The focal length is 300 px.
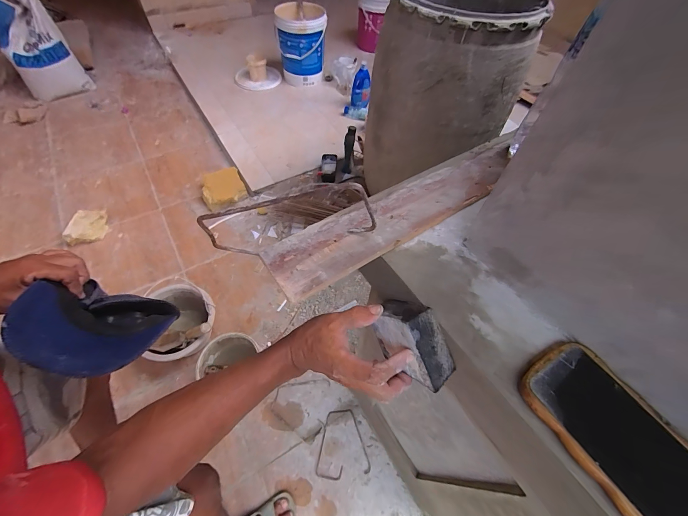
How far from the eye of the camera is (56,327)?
1.223ft

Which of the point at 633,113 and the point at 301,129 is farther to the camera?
the point at 301,129

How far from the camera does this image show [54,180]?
54.18 inches

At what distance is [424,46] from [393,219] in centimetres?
65.1

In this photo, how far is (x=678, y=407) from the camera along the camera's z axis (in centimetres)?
22.9

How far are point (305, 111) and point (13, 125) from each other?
1.416 metres

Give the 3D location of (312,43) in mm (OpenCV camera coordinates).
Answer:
(-175, -1186, 1661)

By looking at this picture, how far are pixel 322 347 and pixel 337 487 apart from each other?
779 mm

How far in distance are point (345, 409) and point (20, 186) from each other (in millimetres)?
1678

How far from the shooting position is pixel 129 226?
129.0 centimetres

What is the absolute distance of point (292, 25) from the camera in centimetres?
160.6

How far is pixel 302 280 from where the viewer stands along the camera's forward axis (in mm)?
298

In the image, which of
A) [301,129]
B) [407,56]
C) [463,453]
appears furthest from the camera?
[301,129]

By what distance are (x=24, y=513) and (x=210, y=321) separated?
0.762 m

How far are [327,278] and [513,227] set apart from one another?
7.14 inches

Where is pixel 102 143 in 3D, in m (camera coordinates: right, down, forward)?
(-1.227, -0.579, 1.521)

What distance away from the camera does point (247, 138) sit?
1.525m

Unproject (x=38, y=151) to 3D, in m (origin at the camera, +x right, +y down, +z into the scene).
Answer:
(-1.456, -0.508, 1.426)

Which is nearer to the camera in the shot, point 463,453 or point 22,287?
point 22,287

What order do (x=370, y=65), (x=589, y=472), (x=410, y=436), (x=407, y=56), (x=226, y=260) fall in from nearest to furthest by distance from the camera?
1. (x=589, y=472)
2. (x=410, y=436)
3. (x=407, y=56)
4. (x=226, y=260)
5. (x=370, y=65)

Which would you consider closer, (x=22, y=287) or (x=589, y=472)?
(x=589, y=472)

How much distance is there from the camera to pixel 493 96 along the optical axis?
81.2 centimetres

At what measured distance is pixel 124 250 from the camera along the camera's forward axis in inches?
48.32
